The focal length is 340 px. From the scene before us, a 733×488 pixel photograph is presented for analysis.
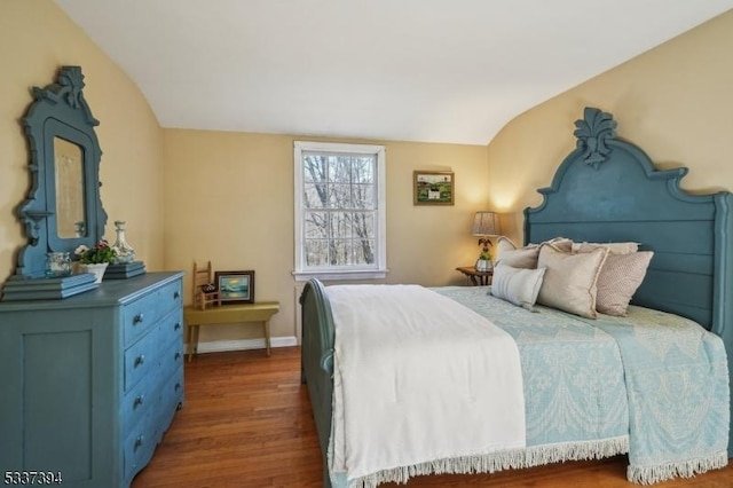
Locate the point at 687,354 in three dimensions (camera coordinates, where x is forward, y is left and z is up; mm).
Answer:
(1704, -1612, -555)

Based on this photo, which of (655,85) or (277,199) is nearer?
(655,85)

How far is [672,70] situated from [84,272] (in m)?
3.62

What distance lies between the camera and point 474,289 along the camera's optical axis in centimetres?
279

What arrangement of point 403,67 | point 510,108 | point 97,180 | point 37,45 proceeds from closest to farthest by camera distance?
point 37,45 < point 97,180 < point 403,67 < point 510,108

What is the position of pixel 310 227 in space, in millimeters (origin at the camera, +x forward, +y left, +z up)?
(3746, 613, 183)

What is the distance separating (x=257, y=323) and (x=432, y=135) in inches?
110

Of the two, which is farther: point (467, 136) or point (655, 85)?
point (467, 136)

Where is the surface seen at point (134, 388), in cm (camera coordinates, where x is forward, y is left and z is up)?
(159, 109, -68)

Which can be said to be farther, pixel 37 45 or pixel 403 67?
pixel 403 67

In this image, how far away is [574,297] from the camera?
1.96 m

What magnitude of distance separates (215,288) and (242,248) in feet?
1.56

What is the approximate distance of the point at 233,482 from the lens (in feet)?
5.45

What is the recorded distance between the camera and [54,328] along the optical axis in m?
1.37

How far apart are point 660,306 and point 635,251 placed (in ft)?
1.20

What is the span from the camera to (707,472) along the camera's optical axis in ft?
5.65

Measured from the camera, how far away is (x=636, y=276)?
197cm

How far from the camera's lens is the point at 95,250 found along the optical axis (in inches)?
74.5

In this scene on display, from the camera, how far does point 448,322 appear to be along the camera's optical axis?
171 centimetres

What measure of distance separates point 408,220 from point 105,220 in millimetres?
2752

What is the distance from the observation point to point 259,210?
3.54m

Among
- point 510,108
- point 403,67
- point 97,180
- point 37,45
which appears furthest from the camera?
point 510,108

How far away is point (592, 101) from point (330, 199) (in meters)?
2.52
